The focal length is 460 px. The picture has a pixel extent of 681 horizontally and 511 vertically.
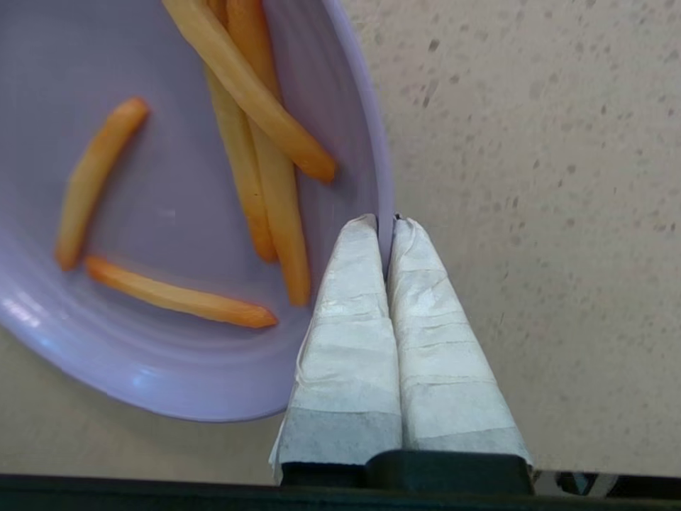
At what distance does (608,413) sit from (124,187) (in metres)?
0.255

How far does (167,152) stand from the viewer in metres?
0.181

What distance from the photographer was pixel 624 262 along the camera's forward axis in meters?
0.188

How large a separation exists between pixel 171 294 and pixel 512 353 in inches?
6.29

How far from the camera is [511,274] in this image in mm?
195

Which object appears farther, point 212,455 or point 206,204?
point 212,455

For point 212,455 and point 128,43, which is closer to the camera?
point 128,43

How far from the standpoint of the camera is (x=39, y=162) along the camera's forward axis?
19.0cm

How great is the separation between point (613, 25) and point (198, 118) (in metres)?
0.146

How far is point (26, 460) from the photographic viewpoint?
27.1 centimetres

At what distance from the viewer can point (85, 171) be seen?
184 mm

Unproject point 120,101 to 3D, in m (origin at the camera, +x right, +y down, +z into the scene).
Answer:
(-0.085, -0.060, 0.175)

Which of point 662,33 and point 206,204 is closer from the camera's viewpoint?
point 662,33

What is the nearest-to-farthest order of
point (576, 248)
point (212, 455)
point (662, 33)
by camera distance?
point (662, 33) < point (576, 248) < point (212, 455)

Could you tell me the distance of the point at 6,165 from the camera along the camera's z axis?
0.629ft

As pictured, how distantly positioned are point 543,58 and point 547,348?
0.128m

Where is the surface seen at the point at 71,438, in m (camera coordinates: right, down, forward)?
(-0.155, 0.105, 0.258)

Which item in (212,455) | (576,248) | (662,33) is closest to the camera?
(662,33)

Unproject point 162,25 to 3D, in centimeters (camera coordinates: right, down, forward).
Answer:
(-6.3, -8.1, 16.0)

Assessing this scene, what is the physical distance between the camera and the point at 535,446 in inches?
9.69

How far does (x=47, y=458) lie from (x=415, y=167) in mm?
273

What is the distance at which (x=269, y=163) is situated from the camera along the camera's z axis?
0.531 feet

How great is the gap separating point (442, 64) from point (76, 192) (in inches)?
6.05
